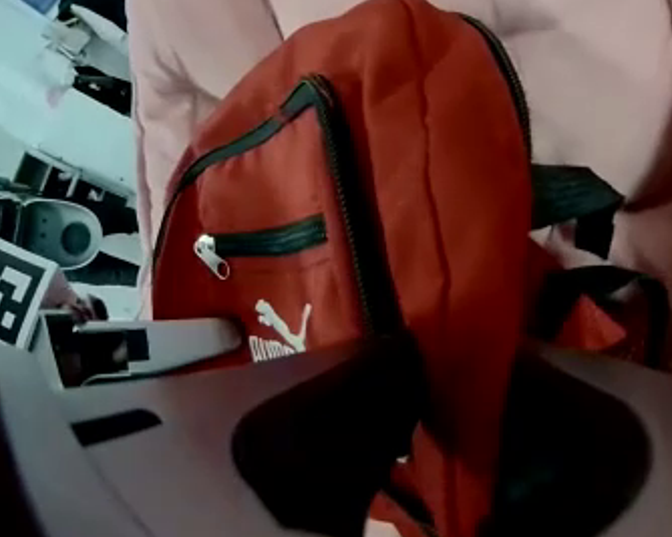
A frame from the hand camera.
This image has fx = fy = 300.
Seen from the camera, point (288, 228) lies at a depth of 16.6 cm.
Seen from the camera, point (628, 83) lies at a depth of 8.2 cm.
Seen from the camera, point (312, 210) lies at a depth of 14.9 cm.
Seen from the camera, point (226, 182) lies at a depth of 20.5 cm.
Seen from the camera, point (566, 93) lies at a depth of 10.6 cm.
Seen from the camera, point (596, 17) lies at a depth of 7.7 cm.
